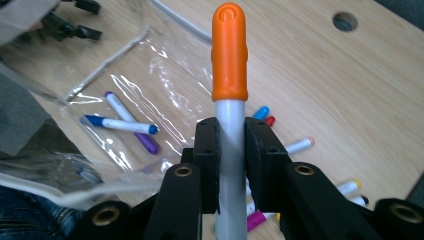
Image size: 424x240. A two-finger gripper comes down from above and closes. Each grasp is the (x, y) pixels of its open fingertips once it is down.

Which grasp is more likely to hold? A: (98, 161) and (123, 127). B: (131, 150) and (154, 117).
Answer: B

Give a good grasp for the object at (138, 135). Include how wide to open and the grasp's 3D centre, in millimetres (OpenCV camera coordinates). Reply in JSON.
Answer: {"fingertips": [[113, 141], [138, 106]], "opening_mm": 67, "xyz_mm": [-137, 6, 349]}

